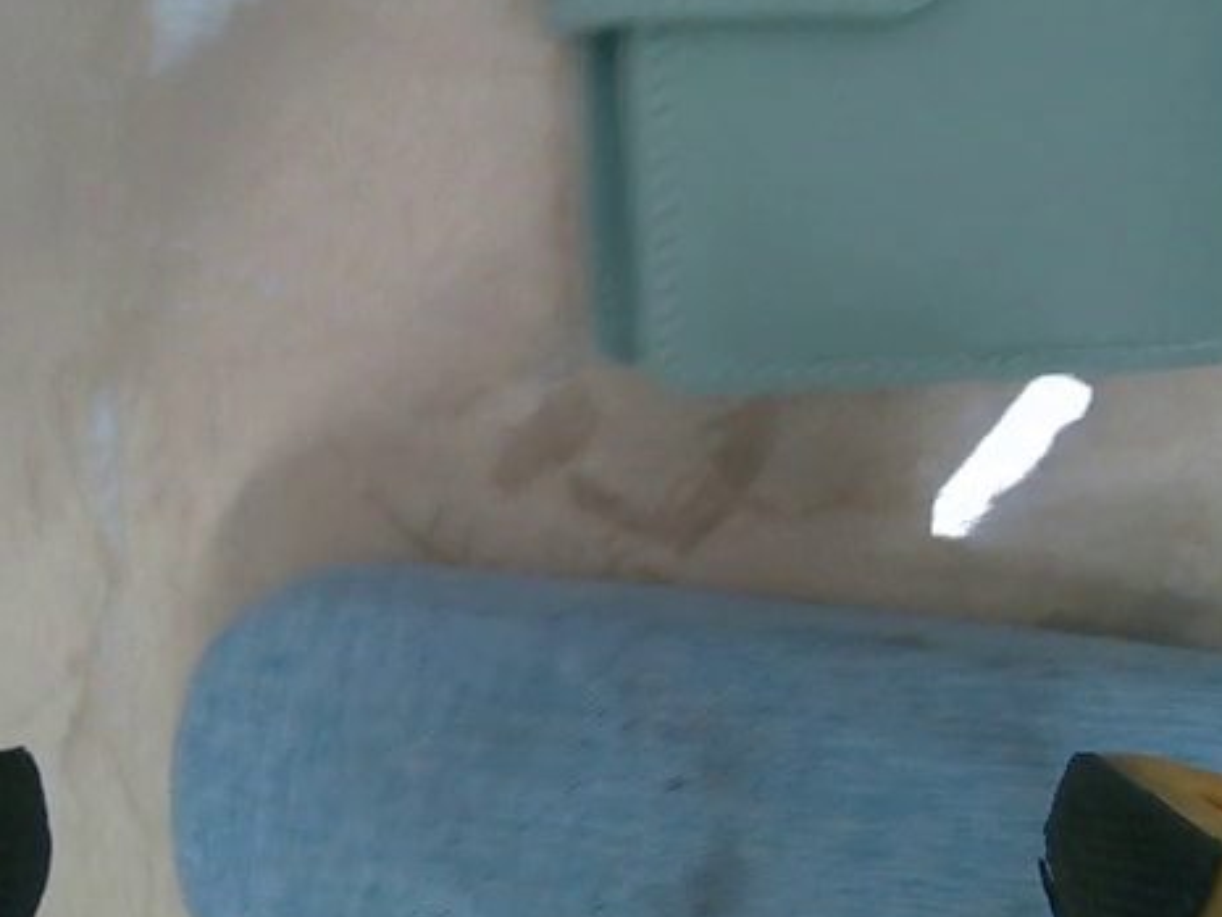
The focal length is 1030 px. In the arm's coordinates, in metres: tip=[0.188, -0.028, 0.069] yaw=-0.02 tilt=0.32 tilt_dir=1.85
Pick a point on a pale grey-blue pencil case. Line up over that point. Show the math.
Pale grey-blue pencil case: pixel (750, 818)
Spot straight below the gripper: (575, 705)
Offset right in the picture ≈ 0.020 m
Offset up in the picture ≈ -0.013 m
Picture right, in the arm's axes = (cos(yaw), sin(yaw)) = (cos(-0.02), sin(-0.02)) = (1.000, -0.020)
Picture up, in the arm's axes = (-sin(yaw), cos(yaw)) = (0.020, 1.000)
Move = offset right × picture right + offset up × picture up = 0.020 × (1.000, -0.020) + (-0.013) × (0.020, 1.000) = (0.020, -0.013) m
Target = tip + move = (0.188, -0.028) + (0.020, -0.013) = (0.208, -0.041) m
Length of the move = √(0.020² + (-0.013)²) = 0.024 m
Lined up before moving (within 0.02 m)? 0.024 ≥ 0.02, so no
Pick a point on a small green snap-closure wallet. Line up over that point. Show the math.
Small green snap-closure wallet: pixel (907, 122)
Spot straight below the gripper: (575, 705)
Offset right in the picture ≈ 0.038 m
Offset up in the picture ≈ 0.066 m
Picture right, in the arm's axes = (cos(yaw), sin(yaw)) = (cos(-0.02), sin(-0.02)) = (1.000, -0.020)
Picture up, in the arm's axes = (-sin(yaw), cos(yaw)) = (0.020, 1.000)
Move = offset right × picture right + offset up × picture up = 0.038 × (1.000, -0.020) + 0.066 × (0.020, 1.000) = (0.039, 0.065) m
Target = tip + move = (0.188, -0.028) + (0.039, 0.065) = (0.227, 0.037) m
Length of the move = √(0.039² + 0.065²) = 0.076 m
Lined up before moving (within 0.02 m)? 0.076 ≥ 0.02, so no
